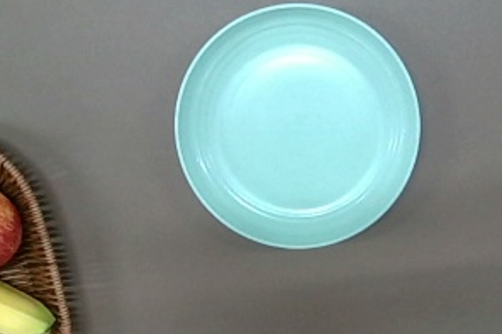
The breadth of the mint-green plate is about 19.6 centimeters.
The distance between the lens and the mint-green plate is 54.6 centimeters.
